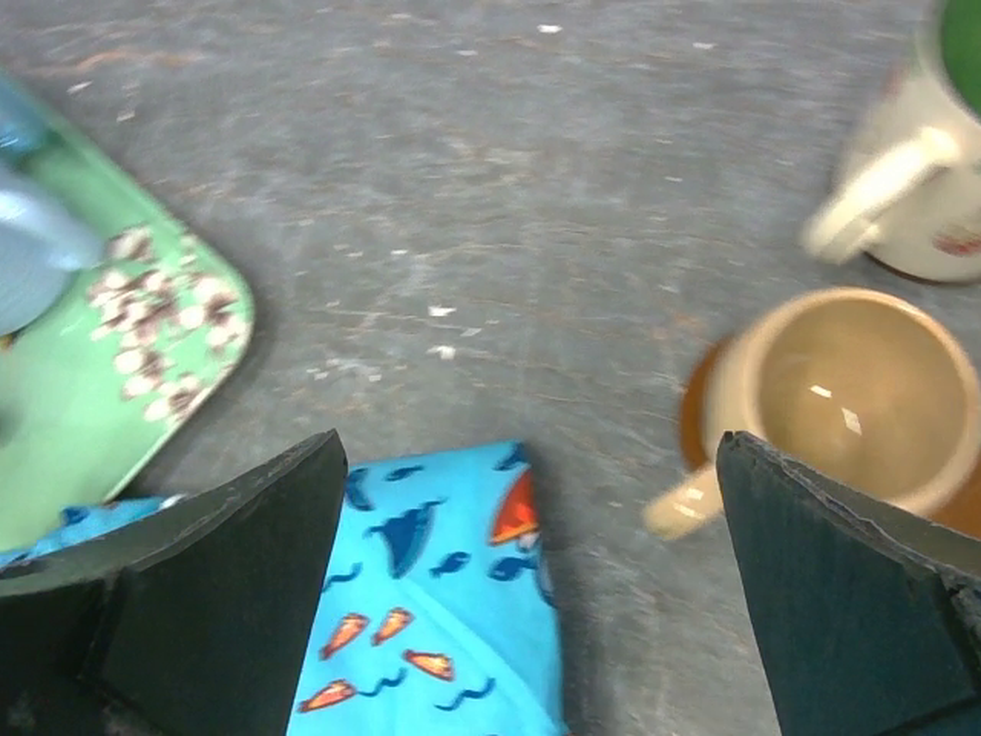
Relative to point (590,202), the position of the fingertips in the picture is lower.
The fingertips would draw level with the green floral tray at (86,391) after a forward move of 14.7 centimeters.
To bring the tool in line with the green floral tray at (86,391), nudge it left.
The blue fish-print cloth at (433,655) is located 16.9 centimeters from the end effector's fingertips.
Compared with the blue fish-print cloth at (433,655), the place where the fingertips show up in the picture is higher.
